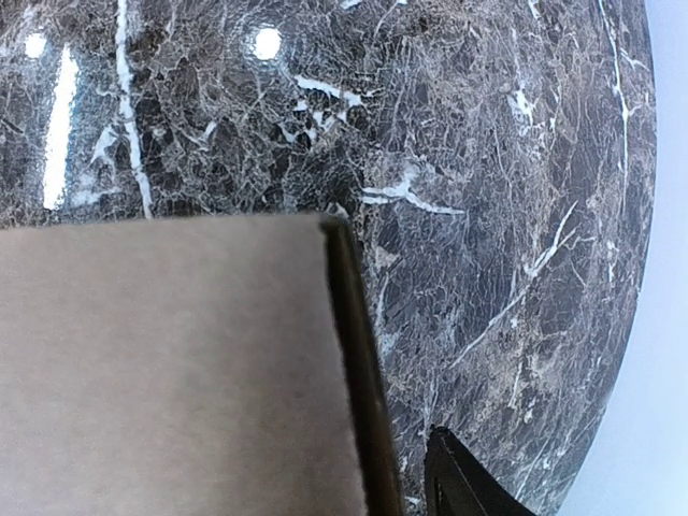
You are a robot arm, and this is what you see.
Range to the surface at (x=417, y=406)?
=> 239 mm
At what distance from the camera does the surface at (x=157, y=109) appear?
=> 159 mm
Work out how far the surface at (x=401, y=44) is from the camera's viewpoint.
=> 190 mm
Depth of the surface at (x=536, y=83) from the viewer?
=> 225 mm
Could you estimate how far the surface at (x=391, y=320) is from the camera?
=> 219 mm
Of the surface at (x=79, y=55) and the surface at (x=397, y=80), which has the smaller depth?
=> The surface at (x=79, y=55)
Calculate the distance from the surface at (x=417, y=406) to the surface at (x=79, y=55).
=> 300 mm
